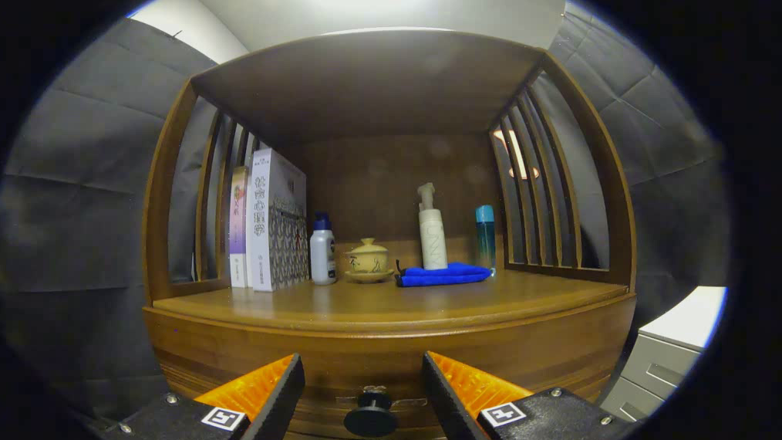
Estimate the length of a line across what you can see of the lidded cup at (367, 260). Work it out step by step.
True span ≈ 7.0 cm
Edge pixels: (346, 260), (389, 260)
Span in the image = 389 - 346 = 43 px
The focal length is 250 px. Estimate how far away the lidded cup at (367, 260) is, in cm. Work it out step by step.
Distance = focal length · true span / span in the image = 250 · 7.0 / 43 = 40.7 cm
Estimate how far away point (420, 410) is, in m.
0.16
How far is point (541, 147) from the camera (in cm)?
28.1
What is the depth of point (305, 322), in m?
0.19
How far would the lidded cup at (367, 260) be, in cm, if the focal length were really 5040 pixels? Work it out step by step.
Distance = focal length · true span / span in the image = 5040 · 7.0 / 43 = 820.5 cm
